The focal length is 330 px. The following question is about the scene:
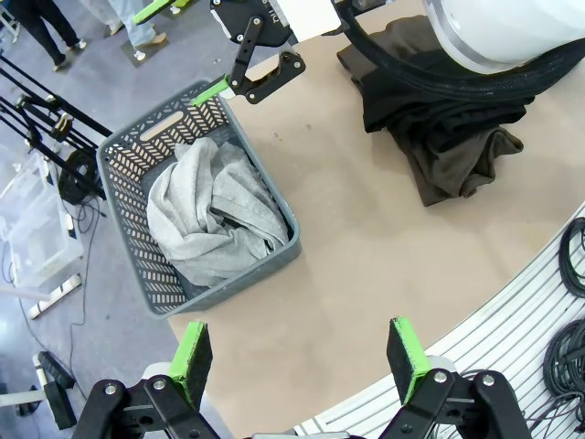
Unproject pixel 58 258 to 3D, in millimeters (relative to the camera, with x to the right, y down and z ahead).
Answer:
(-1265, 198, 1467)

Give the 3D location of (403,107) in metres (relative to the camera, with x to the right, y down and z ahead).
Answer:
(0.167, -0.171, 0.456)

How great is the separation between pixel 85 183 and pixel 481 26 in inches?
67.62

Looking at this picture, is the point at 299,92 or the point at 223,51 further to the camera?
the point at 223,51

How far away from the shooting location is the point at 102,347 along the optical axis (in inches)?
56.72

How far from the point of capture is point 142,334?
1433 millimetres

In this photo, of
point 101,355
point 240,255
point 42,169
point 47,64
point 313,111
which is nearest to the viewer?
point 240,255

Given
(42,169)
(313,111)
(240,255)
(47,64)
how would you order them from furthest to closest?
(47,64) > (42,169) > (313,111) > (240,255)

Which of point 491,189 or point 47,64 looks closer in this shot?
point 491,189

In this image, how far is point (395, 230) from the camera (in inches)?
19.57

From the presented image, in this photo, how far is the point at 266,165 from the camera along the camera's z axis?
557 millimetres

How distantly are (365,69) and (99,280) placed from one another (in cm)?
163.2

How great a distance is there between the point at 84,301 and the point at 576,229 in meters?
2.068

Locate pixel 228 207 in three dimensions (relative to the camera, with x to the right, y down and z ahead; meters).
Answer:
(-0.091, -0.021, 0.464)

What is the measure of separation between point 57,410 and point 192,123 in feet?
6.106

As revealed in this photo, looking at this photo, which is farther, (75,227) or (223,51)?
(223,51)

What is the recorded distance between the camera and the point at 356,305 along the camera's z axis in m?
0.478

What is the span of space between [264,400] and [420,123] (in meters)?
0.484

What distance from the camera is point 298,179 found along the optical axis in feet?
1.777

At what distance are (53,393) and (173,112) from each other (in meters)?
1.839

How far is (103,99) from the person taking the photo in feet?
6.071

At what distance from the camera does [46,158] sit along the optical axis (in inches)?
67.40

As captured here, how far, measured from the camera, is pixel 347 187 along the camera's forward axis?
0.525m
